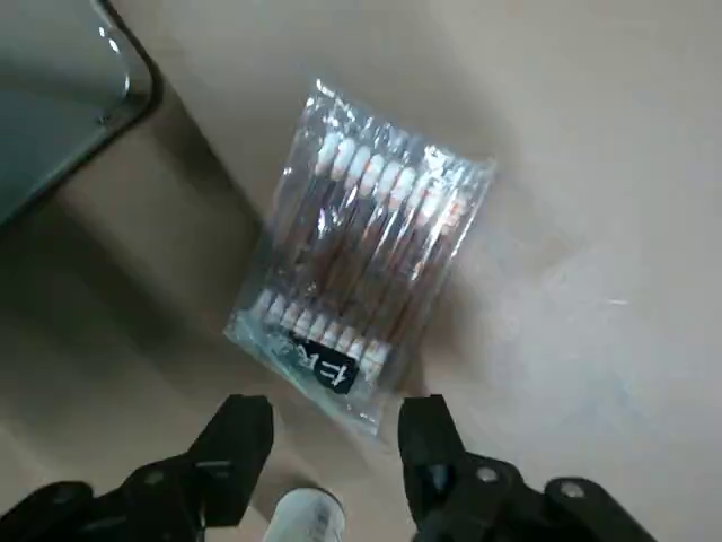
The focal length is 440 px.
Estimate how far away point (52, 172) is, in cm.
16.5
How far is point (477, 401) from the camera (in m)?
0.181
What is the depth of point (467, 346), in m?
0.176
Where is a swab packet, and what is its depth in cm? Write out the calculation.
Pixel: (361, 254)
Opposite edges: (289, 381), (405, 131)
Apparent size = sqrt((405 - 289)**2 + (381 - 131)**2) = 276 px
True size ~ 11.2 cm
Distance = focal length * true size / apparent size = 440 * 11.2 / 276 = 17.9 cm
